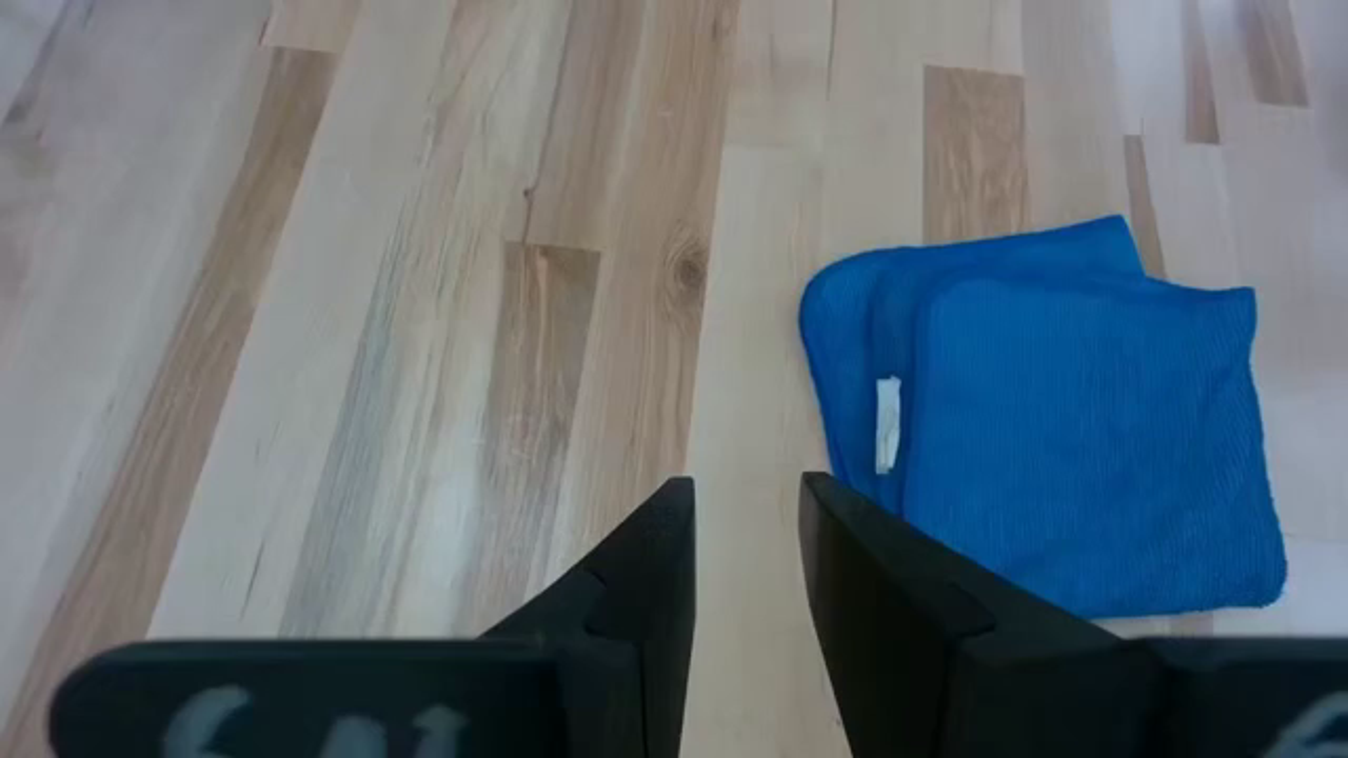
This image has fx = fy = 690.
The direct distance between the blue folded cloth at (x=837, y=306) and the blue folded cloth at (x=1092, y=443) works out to 11 centimetres.
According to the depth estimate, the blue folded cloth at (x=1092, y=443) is 25 centimetres from the camera.
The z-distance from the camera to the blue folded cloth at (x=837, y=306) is 27 centimetres.
